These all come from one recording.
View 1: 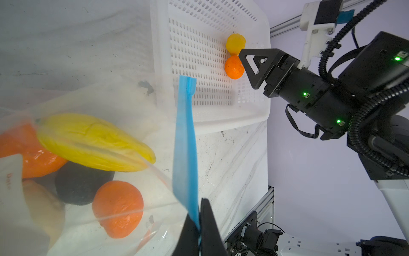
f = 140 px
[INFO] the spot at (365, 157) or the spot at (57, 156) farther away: The spot at (365, 157)
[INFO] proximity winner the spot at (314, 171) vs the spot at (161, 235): The spot at (161, 235)
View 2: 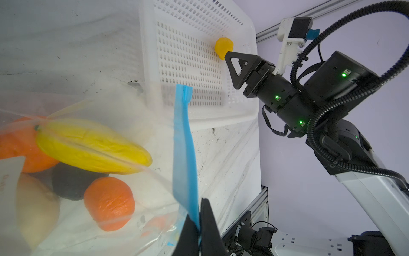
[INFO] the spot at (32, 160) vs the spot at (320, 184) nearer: The spot at (32, 160)
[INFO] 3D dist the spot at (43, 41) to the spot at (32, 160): 5.8 in
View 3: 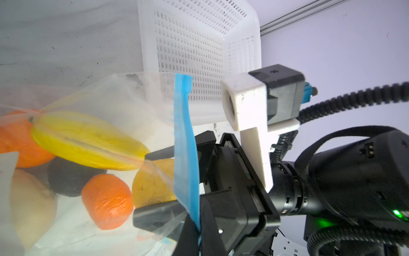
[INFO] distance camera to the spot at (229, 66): 18.3 in
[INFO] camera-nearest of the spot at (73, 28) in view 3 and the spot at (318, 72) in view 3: The spot at (73, 28) in view 3
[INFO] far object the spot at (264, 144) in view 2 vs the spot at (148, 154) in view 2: The spot at (264, 144) in view 2
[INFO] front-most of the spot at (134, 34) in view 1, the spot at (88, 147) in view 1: The spot at (88, 147) in view 1
